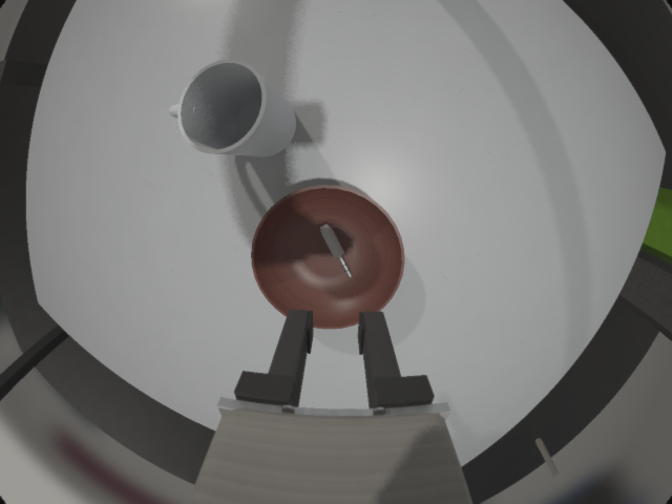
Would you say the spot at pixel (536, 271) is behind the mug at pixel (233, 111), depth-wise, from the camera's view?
Yes

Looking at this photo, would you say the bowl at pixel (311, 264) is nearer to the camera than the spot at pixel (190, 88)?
No

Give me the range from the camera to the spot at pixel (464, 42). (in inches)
8.3

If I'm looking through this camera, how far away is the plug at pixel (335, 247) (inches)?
11.0

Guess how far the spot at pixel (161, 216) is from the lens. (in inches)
11.5

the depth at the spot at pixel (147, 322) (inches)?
13.9

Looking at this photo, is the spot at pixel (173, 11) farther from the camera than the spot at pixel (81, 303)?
No

